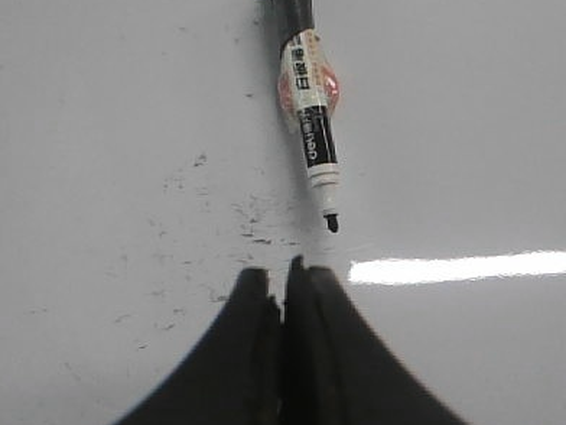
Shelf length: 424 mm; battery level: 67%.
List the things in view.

Marker, white surface, black smudges, gripper fingers.

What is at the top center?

It is a black and white marker with its tip pointing down.

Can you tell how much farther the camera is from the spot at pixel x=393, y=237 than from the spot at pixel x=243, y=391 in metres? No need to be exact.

The spot at pixel x=393, y=237 is 0.26 m farther back.

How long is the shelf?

The shelf is 424 mm long.

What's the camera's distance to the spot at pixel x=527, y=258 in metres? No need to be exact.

0.34 m, roughly.

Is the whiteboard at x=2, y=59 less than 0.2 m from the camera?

nope

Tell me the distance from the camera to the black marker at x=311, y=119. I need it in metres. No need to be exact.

Estimated at 0.32 m.

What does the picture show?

A robot gripper's dark fingers point toward a smudged white surface, with an uncapped black marker above them.

